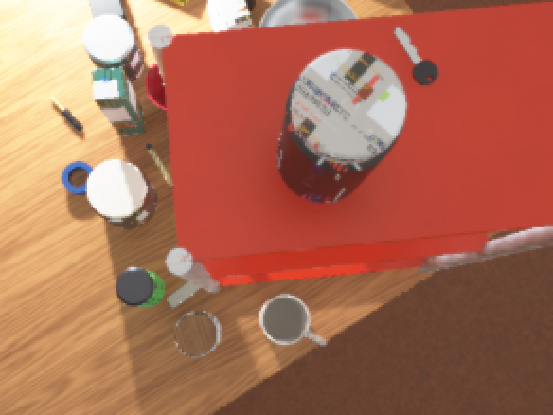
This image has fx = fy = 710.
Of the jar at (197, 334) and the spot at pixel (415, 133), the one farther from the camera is the jar at (197, 334).
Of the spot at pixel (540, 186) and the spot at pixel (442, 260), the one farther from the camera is the spot at pixel (442, 260).
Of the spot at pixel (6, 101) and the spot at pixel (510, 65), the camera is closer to the spot at pixel (510, 65).
